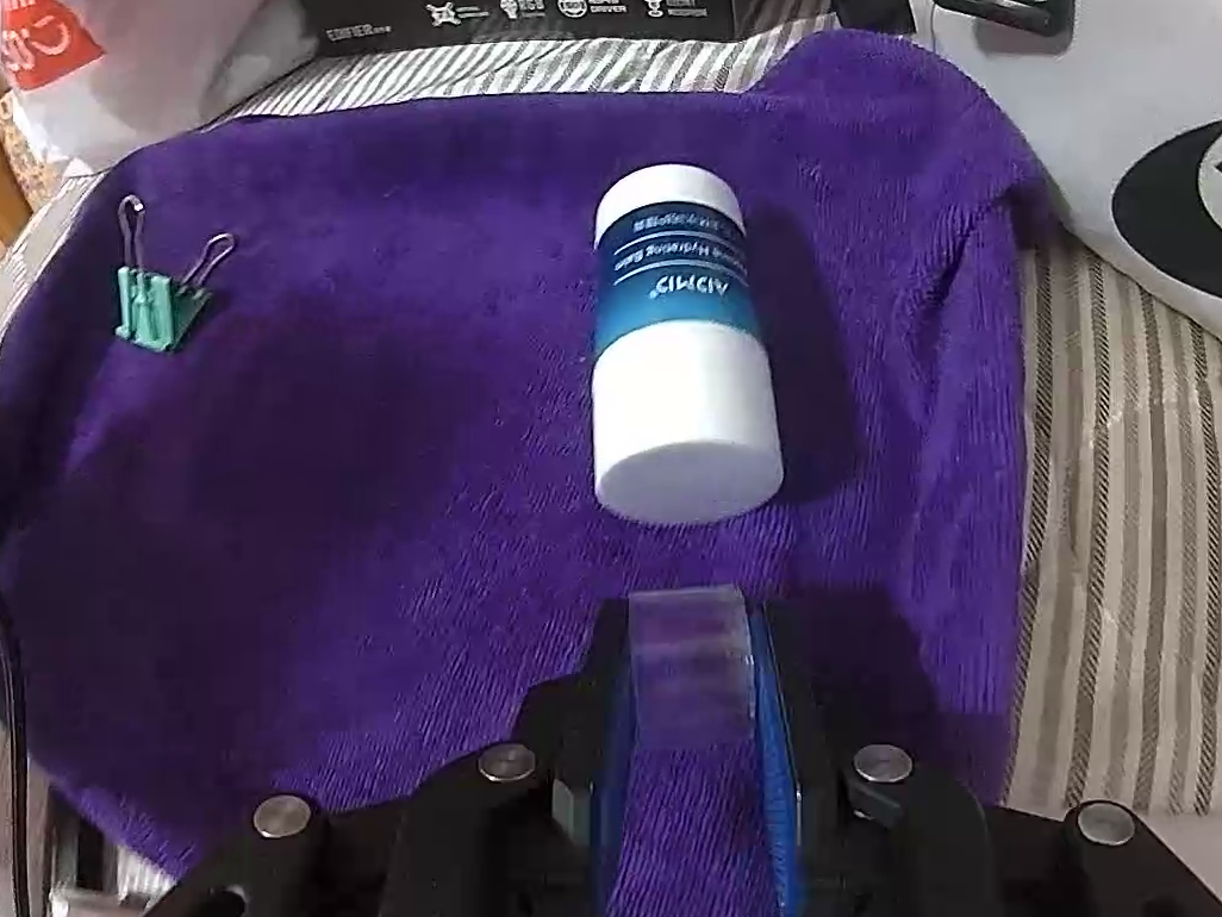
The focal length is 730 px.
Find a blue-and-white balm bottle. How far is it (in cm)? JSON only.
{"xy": [683, 381], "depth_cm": 13.2}
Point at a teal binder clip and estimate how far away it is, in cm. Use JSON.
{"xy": [160, 311], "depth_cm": 20.1}
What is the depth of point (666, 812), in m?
0.13
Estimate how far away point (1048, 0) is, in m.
0.13
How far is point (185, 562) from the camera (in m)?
0.17
